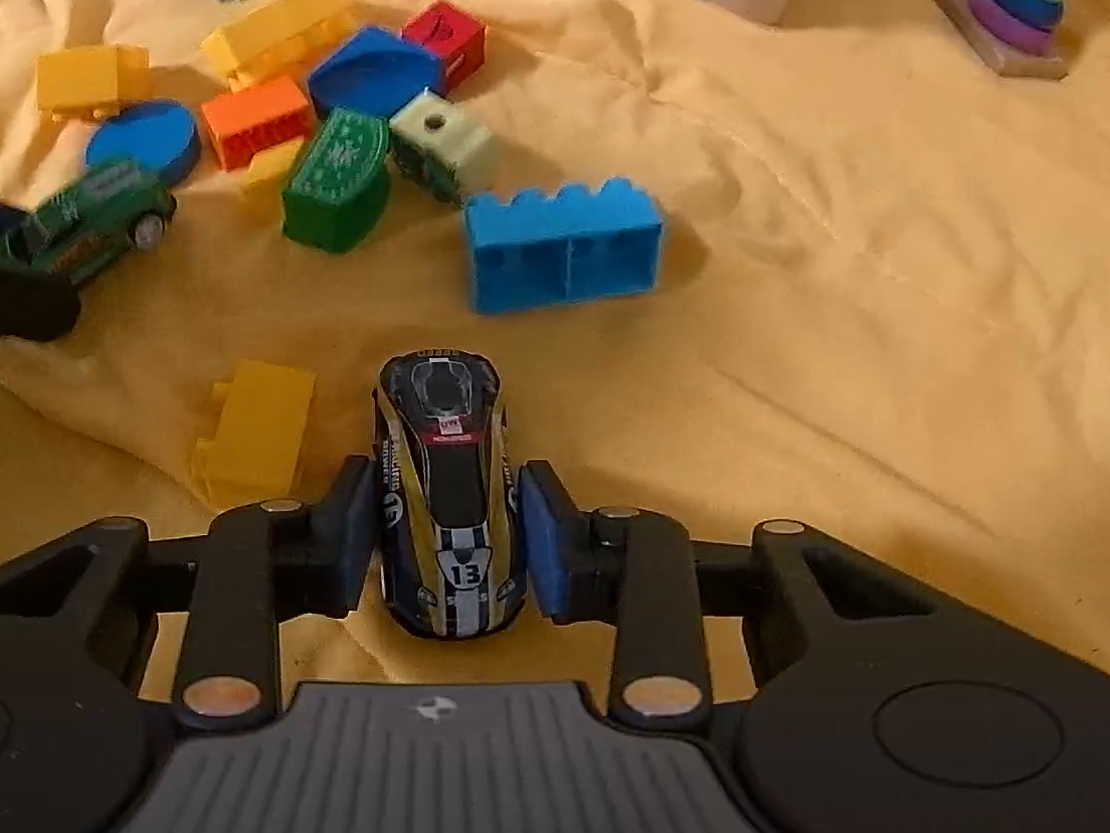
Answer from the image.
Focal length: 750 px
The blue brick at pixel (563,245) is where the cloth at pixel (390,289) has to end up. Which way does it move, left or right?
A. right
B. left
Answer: A
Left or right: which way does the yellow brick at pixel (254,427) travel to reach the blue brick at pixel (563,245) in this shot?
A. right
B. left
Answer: A
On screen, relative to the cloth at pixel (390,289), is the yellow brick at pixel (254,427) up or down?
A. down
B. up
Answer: A
